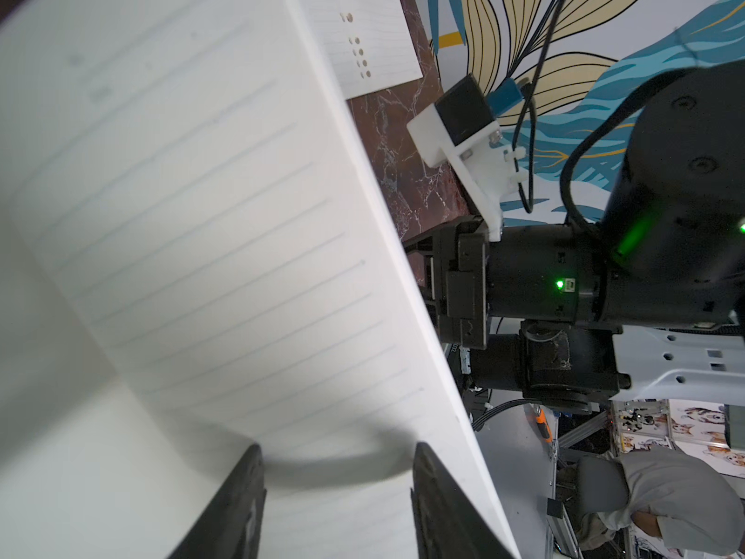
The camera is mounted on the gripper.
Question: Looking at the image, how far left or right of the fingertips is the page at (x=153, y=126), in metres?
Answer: 0.033 m to the left

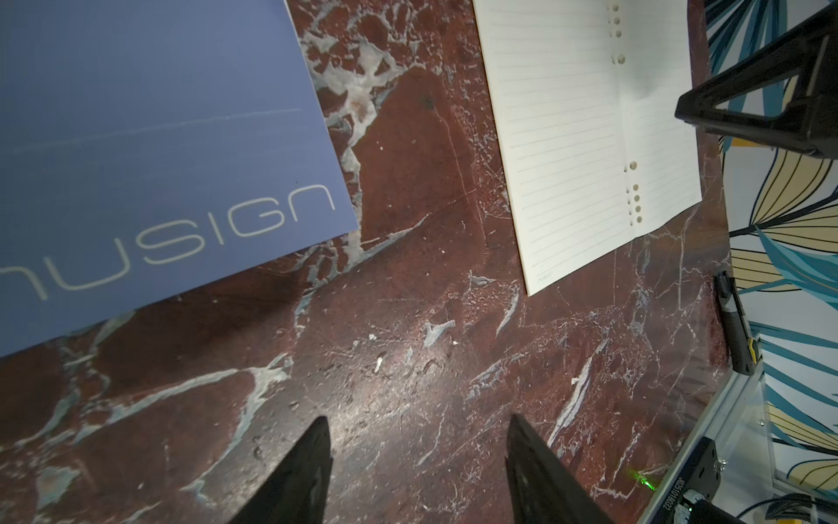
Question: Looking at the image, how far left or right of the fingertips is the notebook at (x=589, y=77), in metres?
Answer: 0.139 m to the right

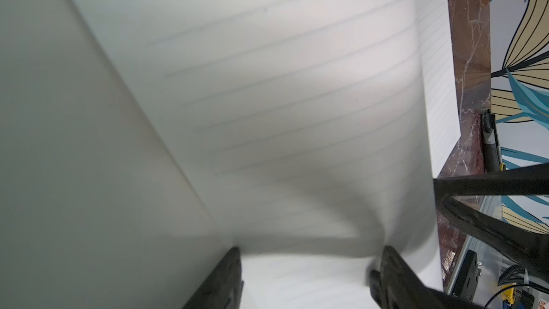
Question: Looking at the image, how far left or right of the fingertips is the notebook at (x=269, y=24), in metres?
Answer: 0.010 m to the left

